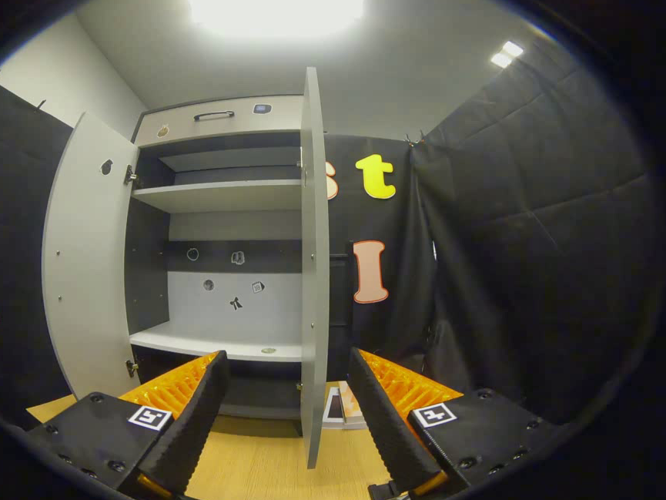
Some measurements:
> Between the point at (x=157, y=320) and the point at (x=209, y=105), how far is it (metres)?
around 0.768 m
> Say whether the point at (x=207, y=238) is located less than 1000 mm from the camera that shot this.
yep
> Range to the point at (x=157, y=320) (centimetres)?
around 61.9 cm
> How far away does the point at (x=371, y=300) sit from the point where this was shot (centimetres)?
around 114.1 cm
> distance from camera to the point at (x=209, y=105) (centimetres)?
around 52.1 cm
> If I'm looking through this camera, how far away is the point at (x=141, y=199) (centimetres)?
around 52.5 cm
